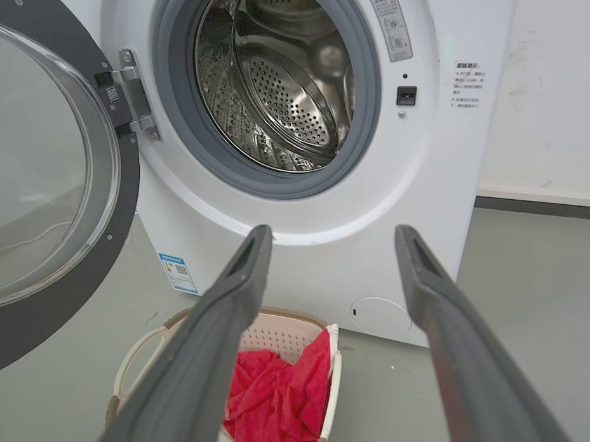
**What distance is there between the spot at pixel <538, 307> and the spot at pixel <479, 97>?
(A) 123.0 centimetres
(B) 57.8 centimetres**
B

**Okay, the spot at pixel <479, 97> versus the spot at pixel <538, 307>: which one's closer to the camera?
(A) the spot at pixel <479, 97>
(B) the spot at pixel <538, 307>**
A

**Check which of the spot at pixel <300, 179> and the spot at pixel <142, 193> is farther from the camera.
(A) the spot at pixel <142, 193>
(B) the spot at pixel <300, 179>**
A

**closest to cam between the spot at pixel <148, 286> and the spot at pixel <404, 352>?
(A) the spot at pixel <404, 352>
(B) the spot at pixel <148, 286>**
A

**I need the actual distance from the spot at pixel <404, 352> to the spot at pixel <375, 324>, not the on-screen one.
(A) 9.4 centimetres
(B) 4.9 centimetres**
A

